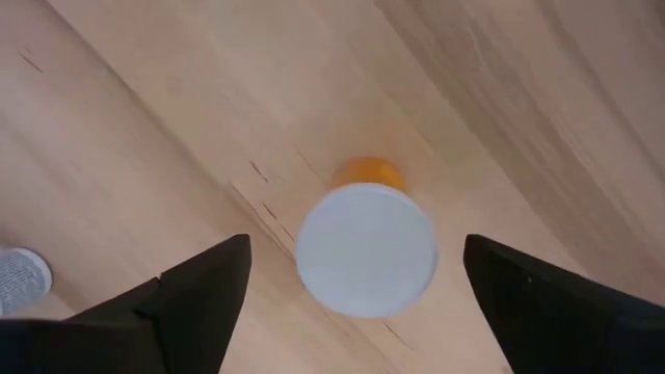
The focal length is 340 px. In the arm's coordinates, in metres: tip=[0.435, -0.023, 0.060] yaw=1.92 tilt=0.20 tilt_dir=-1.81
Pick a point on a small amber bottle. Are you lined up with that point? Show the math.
Small amber bottle: pixel (366, 246)
Going straight down, the gripper lands at: (363, 246)
Offset right in the image ≈ 0.001 m
Offset up in the image ≈ 0.004 m
Image right, in the arm's axes = (cos(yaw), sin(yaw)) = (cos(1.92), sin(1.92)) = (-0.342, 0.940)
Image up, in the arm's axes = (-sin(yaw), cos(yaw)) = (-0.940, -0.342)
Move = offset right * image right + offset up * image up = 0.001 * (-0.342, 0.940) + 0.004 * (-0.940, -0.342) = (-0.004, 0.000) m
Target = tip + move = (0.435, -0.023) + (-0.004, 0.000) = (0.431, -0.023) m
Distance to move = sqrt((-0.004)^2 + 0.000^2) = 0.004 m
Lined up (within 0.02 m)? 0.004 < 0.02, so yes
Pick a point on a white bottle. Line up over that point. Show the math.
White bottle: pixel (21, 279)
Going straight down, the gripper lands at: (363, 246)
Offset right in the image ≈ -0.198 m
Offset up in the image ≈ -0.052 m
Image right, in the arm's axes = (cos(yaw), sin(yaw)) = (cos(1.92), sin(1.92)) = (-0.342, 0.940)
Image up, in the arm's axes = (-sin(yaw), cos(yaw)) = (-0.940, -0.342)
Move = offset right * image right + offset up * image up = -0.198 * (-0.342, 0.940) + (-0.052) * (-0.940, -0.342) = (0.117, -0.168) m
Target = tip + move = (0.435, -0.023) + (0.117, -0.168) = (0.552, -0.191) m
Distance to move = sqrt(0.117^2 + (-0.168)^2) = 0.205 m
Lined up before moving (within 0.02 m)? 0.205 >= 0.02, so no
